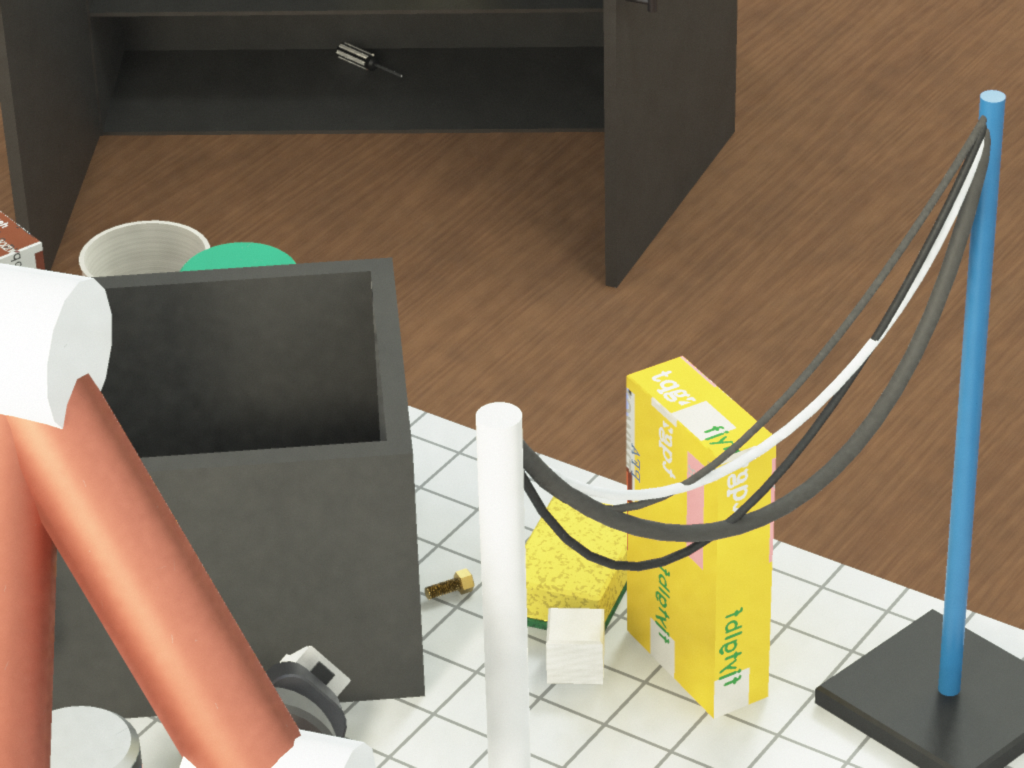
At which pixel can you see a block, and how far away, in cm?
(575,646), 175.9 cm

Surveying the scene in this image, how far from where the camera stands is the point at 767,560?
1.705 m

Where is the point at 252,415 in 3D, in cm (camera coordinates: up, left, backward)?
(-1.9, 15.6, -187.7)

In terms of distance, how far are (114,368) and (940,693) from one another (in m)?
0.521

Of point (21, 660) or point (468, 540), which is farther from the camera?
point (468, 540)

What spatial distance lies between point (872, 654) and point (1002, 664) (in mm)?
73

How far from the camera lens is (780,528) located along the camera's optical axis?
310.4cm

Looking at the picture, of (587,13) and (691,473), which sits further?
(587,13)

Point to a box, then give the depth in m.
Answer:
(726, 578), 1.695 m

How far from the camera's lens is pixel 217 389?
186.5cm

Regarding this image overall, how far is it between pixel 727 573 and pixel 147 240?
52.6cm

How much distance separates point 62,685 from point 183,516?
13.5 centimetres

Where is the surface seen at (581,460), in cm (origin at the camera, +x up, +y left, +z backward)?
(-7.9, -7.2, -320.7)

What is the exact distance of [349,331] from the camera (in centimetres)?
185.0

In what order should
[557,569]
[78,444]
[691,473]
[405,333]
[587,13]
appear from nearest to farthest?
[78,444]
[691,473]
[557,569]
[405,333]
[587,13]

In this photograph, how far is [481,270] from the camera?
3514mm

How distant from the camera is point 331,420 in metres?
1.885

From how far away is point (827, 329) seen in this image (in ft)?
11.152

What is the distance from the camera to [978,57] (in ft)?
12.799
